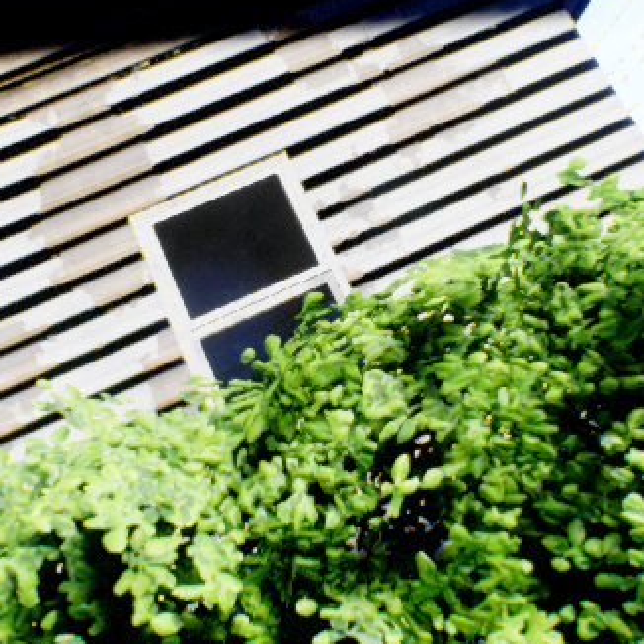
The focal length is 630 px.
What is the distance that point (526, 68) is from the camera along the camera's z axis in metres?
3.94

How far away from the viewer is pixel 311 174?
151 inches

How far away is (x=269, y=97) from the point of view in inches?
154

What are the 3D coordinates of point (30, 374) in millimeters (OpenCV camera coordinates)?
(-1671, 282, 3657)

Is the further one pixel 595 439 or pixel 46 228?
pixel 46 228

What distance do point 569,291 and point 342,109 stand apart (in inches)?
95.7

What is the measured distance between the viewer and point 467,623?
1636 millimetres

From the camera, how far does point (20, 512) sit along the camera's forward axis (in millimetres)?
2074

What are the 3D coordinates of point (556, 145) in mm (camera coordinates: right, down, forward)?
(1463, -1118, 3870)

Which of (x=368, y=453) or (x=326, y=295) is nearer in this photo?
(x=368, y=453)

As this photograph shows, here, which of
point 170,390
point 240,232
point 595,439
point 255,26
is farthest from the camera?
point 240,232

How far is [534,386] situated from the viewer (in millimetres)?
2012

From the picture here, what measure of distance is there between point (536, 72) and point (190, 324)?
270 cm

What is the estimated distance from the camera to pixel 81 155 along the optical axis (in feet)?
12.6

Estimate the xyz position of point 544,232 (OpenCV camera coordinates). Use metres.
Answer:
(1.34, -0.56, 3.79)

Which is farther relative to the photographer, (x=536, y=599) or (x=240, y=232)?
(x=240, y=232)

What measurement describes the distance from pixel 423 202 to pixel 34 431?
261 cm

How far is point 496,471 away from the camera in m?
1.94

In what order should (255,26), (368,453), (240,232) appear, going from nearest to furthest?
(368,453), (255,26), (240,232)

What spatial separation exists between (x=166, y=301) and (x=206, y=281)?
462cm

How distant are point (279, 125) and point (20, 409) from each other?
7.43ft

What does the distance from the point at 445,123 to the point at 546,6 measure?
110cm

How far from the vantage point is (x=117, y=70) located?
12.9ft
